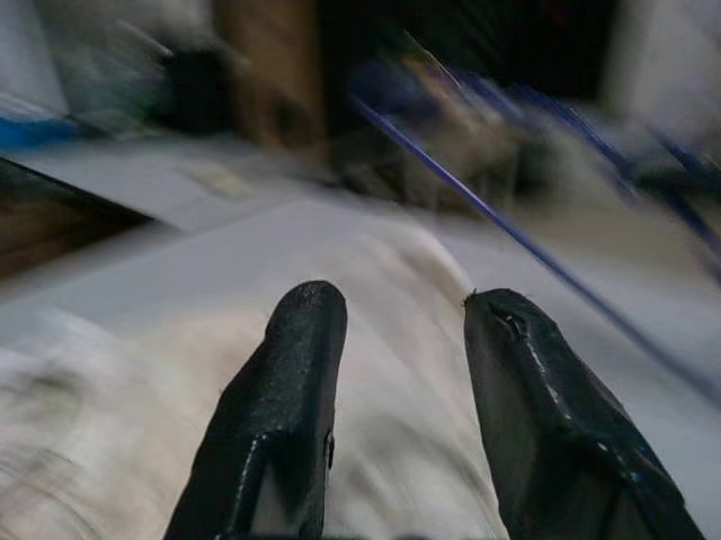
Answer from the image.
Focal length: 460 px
How far off is point (197, 160) from whoever took this picture? In inches, please. Just the number. -> 32.3
How far off is point (316, 321) from whoever took this picture? In inches, please. Just the number. -> 3.1
How far off is point (72, 411) from whoever took this picture? In inches, please. Just the number. -> 10.3
